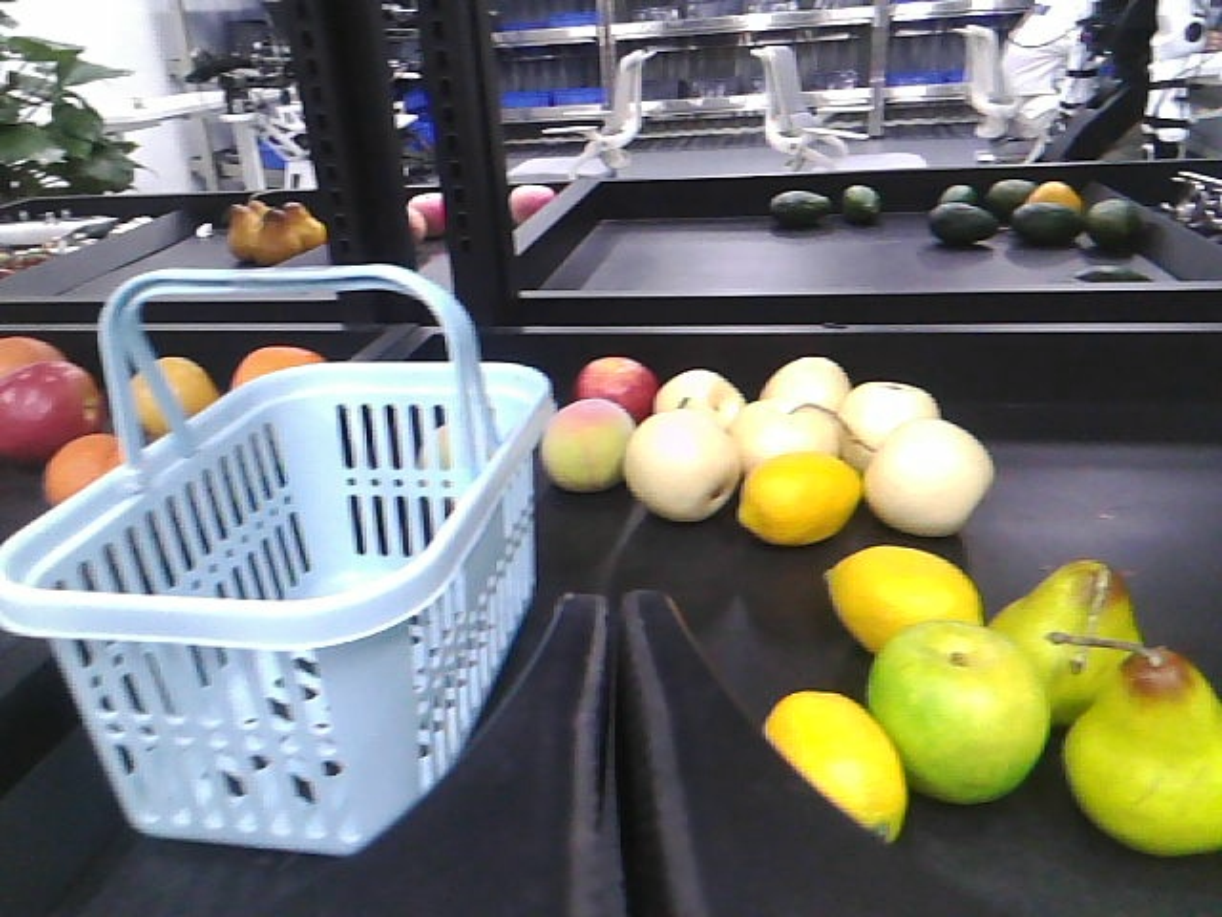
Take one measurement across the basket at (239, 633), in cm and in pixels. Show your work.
Real size ≈ 28.6 cm
Edges: (153, 834), (396, 268)
Size in the image = √((396 − 153)² + (834 − 268)²) = 616 px
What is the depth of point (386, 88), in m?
0.963
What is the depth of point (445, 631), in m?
0.448
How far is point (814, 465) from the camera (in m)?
0.658
